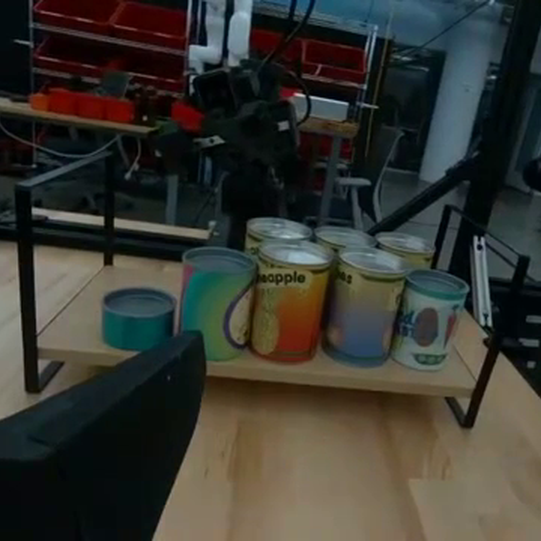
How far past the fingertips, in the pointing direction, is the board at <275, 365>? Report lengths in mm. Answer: 286 mm
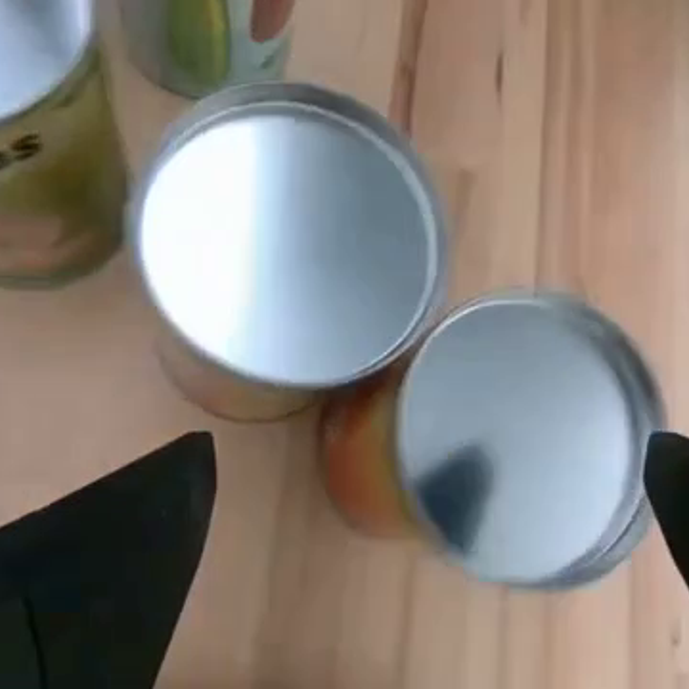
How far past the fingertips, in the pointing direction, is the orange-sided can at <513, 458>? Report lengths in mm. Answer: 27 mm
